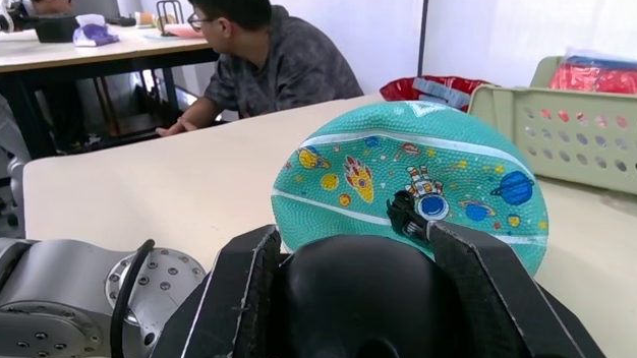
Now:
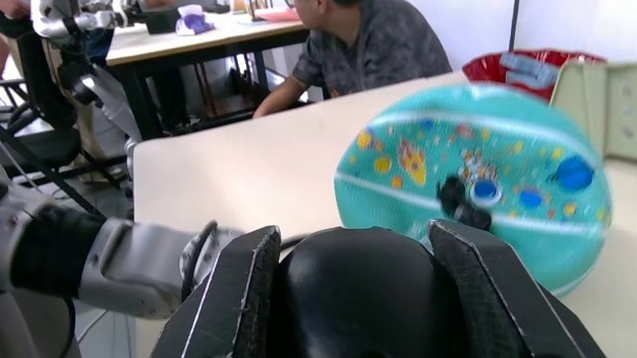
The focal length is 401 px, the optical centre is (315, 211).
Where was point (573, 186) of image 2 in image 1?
[516, 199]
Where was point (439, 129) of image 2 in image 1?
[385, 146]
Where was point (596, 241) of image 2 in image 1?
[540, 249]
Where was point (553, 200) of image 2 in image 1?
[498, 213]
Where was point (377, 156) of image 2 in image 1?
[323, 173]
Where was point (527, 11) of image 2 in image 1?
[431, 42]
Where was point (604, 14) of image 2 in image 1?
[495, 49]
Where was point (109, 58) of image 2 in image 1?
out of view
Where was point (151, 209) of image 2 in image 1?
[52, 237]
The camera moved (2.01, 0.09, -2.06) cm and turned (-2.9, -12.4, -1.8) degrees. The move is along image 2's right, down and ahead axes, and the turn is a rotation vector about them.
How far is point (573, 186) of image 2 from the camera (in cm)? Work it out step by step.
Match in image 1: (516, 199)
Lens distortion: small
Without the rotation = (516, 199) rotated by (2.9, 12.4, 1.8) degrees = (641, 184)
Parallax in x = 641 - 573 = 68 px
Pixels from centre = 641 - 315 = 326 px
Depth = (focal length * move right - pixels from centre * move ahead) / parallax = (401 * 2.01 - 326 * (-2.06)) / 68 = (806.01 - (-671.56)) / 68 = 1477.57 / 68 = 21.7 cm
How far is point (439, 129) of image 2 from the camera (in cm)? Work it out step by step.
Match in image 1: (385, 146)
Lens distortion: small
Without the rotation = (385, 146) rotated by (2.9, 12.4, 1.8) degrees = (483, 124)
Parallax in x = 483 - 439 = 44 px
Pixels from centre = 483 - 315 = 168 px
Depth = (focal length * move right - pixels from centre * move ahead) / parallax = (401 * 2.01 - 168 * (-2.06)) / 44 = (806.01 - (-346.08)) / 44 = 1152.09 / 44 = 26.2 cm
